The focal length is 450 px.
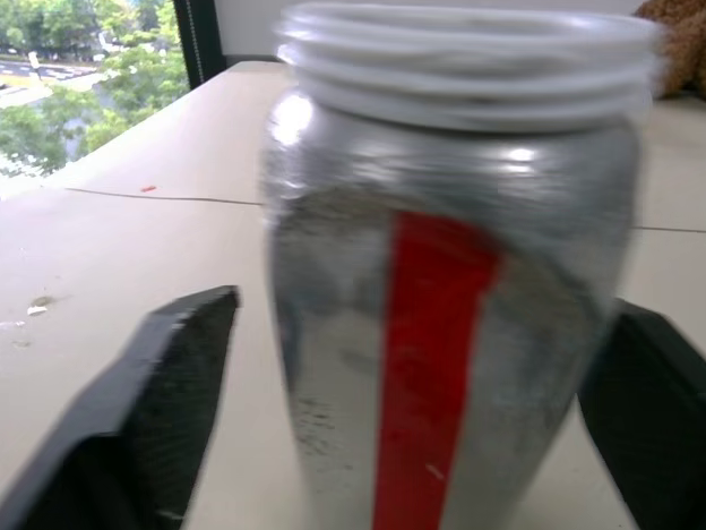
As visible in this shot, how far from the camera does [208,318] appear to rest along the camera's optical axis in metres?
0.078

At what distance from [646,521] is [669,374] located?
0.026 m

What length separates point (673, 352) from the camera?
0.206ft

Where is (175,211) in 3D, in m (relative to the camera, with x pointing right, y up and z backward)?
(-0.095, 0.029, -0.237)

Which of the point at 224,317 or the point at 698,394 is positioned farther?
the point at 224,317

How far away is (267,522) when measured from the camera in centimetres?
8.5

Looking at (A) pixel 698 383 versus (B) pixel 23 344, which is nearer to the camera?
(A) pixel 698 383

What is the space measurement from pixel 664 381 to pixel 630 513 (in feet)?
0.083

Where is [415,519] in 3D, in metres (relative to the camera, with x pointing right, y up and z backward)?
(0.011, -0.044, -0.075)

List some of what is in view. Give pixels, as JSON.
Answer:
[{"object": "jar", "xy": [454, 289]}]

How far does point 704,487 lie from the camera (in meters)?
0.063

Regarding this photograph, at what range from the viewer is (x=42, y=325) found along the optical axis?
0.161 m

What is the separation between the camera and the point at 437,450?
0.067m

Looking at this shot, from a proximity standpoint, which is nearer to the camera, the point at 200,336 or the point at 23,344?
the point at 200,336

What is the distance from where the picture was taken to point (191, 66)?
57.3 cm

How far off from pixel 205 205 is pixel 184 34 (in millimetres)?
430

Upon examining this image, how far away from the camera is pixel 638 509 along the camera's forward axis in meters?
0.071
